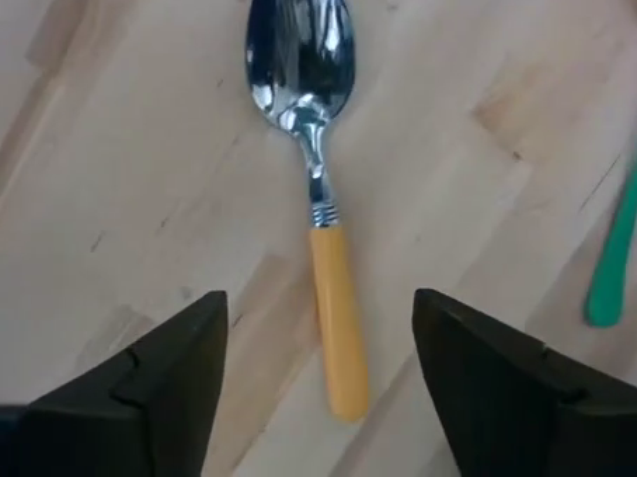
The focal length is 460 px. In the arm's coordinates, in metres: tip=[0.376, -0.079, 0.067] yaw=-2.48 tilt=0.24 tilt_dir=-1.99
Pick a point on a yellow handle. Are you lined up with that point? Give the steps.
Yellow handle: at (340, 323)
Where the gripper would land: (265, 230)
Gap right in the image ~ 0.031 m
Gap up in the image ~ -0.040 m
Image right, in the arm's axes = (cos(yaw), sin(yaw)) = (cos(-2.48), sin(-2.48)) = (-0.789, -0.614)
Image up, in the arm's axes = (-sin(yaw), cos(yaw)) = (0.614, -0.789)
Move = gap right * image right + gap up * image up = 0.031 * (-0.789, -0.614) + (-0.040) * (0.614, -0.789) = (-0.049, 0.013) m
Goal = tip + move = (0.376, -0.079) + (-0.049, 0.013) = (0.327, -0.066) m
Distance to move = sqrt((-0.049)**2 + 0.013**2) = 0.051 m
Lined up (within 0.02 m)? 0.051 >= 0.02, so no
